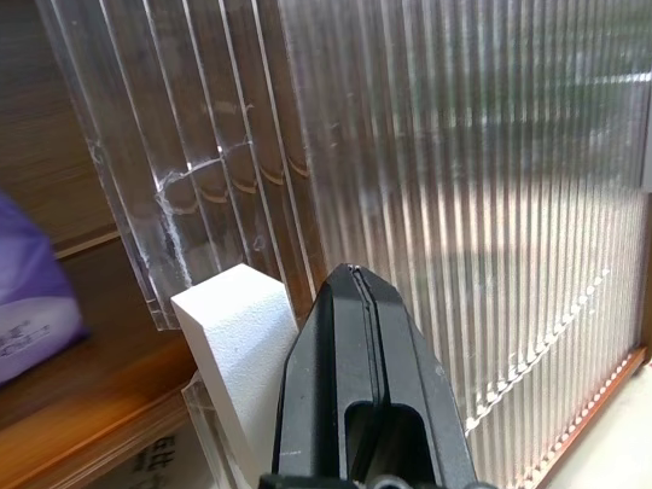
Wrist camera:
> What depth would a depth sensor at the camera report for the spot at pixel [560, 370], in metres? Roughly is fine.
0.21 m, roughly.
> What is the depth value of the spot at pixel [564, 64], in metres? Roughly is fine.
I'd say 0.16 m.
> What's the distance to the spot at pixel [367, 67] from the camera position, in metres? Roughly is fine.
The spot at pixel [367, 67] sits about 0.11 m away.
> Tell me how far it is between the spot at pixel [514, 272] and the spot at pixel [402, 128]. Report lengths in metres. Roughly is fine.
0.07 m or so.
